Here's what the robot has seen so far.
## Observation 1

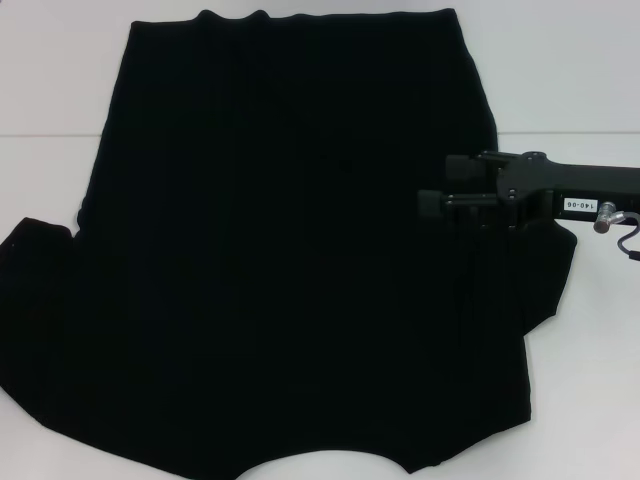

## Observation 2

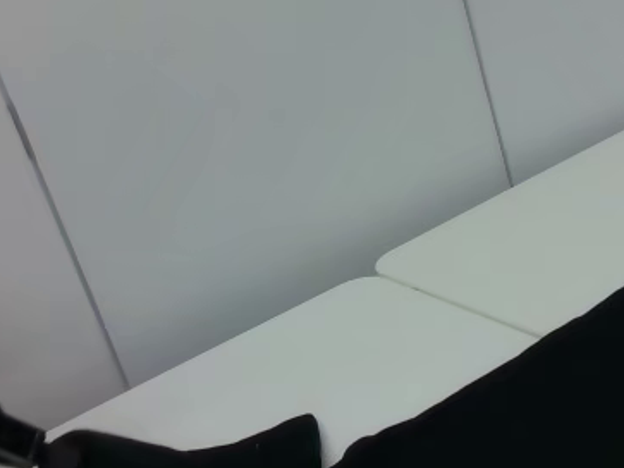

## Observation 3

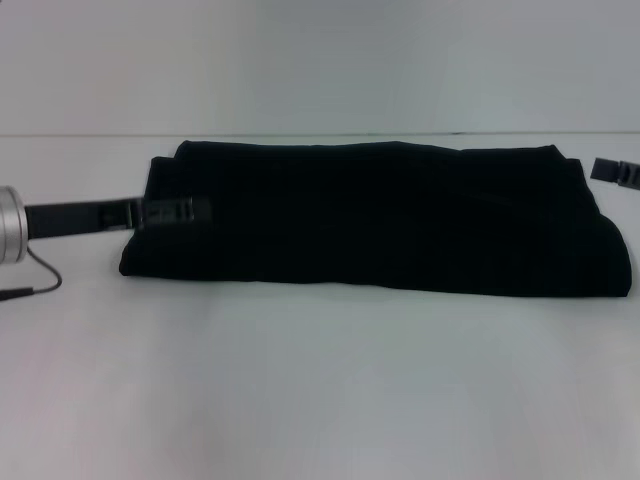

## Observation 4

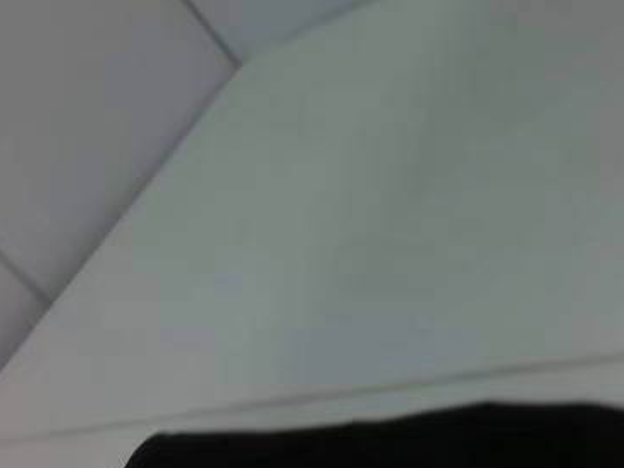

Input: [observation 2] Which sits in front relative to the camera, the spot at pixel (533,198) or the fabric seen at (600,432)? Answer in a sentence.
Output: Between the spot at pixel (533,198) and the fabric seen at (600,432), the lens is nearest to the fabric seen at (600,432).
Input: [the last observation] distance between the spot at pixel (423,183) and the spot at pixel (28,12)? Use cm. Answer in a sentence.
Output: The direct distance between the spot at pixel (423,183) and the spot at pixel (28,12) works out to 53.0 cm.
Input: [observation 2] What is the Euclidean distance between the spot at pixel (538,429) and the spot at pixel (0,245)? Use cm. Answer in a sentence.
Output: Between the spot at pixel (538,429) and the spot at pixel (0,245), the distance is 42.2 cm.
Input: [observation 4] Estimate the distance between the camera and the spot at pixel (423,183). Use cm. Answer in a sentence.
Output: Seen from the camera, the spot at pixel (423,183) lies at a depth of 70.7 cm.
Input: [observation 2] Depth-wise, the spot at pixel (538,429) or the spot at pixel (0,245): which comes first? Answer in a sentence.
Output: In the comparison between the spot at pixel (538,429) and the spot at pixel (0,245), the closer to the camera is the spot at pixel (538,429).
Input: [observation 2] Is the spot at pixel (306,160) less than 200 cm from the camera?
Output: yes
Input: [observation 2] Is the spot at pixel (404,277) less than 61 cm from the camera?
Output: no
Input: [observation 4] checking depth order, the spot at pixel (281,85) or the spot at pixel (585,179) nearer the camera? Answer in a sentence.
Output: Checking the spot at pixel (281,85) against the spot at pixel (585,179), the one with less depth is the spot at pixel (585,179).
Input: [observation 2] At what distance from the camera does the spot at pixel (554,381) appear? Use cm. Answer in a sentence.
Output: From where the picture was taken, the spot at pixel (554,381) is about 59.9 cm away.
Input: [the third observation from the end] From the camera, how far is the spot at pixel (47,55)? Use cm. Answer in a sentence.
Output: From where the picture was taken, the spot at pixel (47,55) is about 75.3 cm away.
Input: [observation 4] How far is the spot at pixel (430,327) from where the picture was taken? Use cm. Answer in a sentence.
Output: Relative to the camera, the spot at pixel (430,327) sits at a depth of 56.8 cm.
